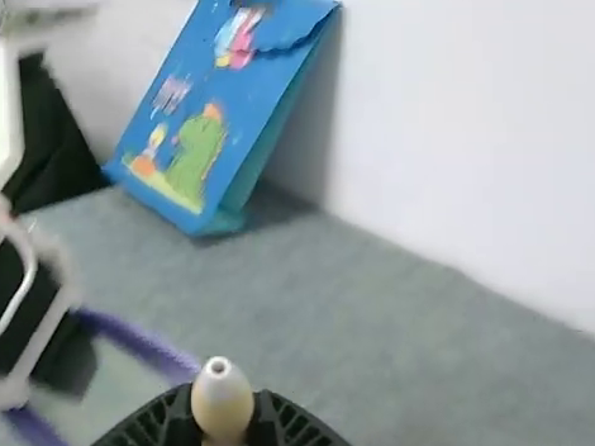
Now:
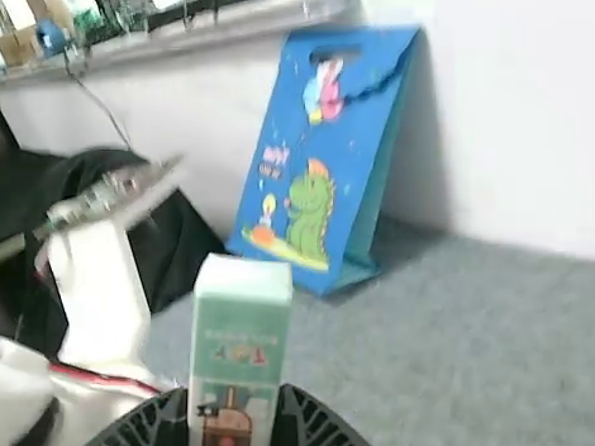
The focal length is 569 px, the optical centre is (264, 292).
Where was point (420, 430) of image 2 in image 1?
[255, 373]
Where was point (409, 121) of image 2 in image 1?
[309, 92]
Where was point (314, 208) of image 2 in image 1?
[200, 151]
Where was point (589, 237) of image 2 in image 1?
[435, 240]
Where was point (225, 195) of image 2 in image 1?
[111, 122]
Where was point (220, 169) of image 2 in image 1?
[110, 91]
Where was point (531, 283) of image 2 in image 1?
[379, 268]
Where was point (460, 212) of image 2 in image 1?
[332, 192]
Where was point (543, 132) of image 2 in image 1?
[421, 135]
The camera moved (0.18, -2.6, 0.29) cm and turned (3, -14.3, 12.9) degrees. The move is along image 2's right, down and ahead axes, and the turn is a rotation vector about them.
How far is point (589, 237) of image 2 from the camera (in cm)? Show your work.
Same point in image 1: (435, 240)
Lens distortion: small
Corrected for the turn = (435, 240) rotated by (-3, 14.3, -12.9) degrees = (588, 208)
Shift in y = 208 − 237 = -29 px
Pixels from centre = 208 − 292 = -84 px
Depth = (focal length × move down − pixels from centre × move ahead) / shift = (569 × (-2.6) − (-84) × 0.29) / (-29) = (-1479.4 − (-24.36)) / (-29) = -1455.04 / (-29) = 50.2 cm
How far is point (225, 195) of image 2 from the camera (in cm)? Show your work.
Same point in image 1: (111, 122)
Lens distortion: small
Corrected for the turn = (111, 122) rotated by (-3, 14.3, -12.9) degrees = (228, 181)
Shift in y = 181 − 195 = -14 px
Pixels from centre = 181 − 292 = -111 px
Depth = (focal length × move down − pixels from centre × move ahead) / shift = (569 × (-2.6) − (-111) × 0.29) / (-14) = (-1479.4 − (-32.19)) / (-14) = -1447.21 / (-14) = 103.4 cm
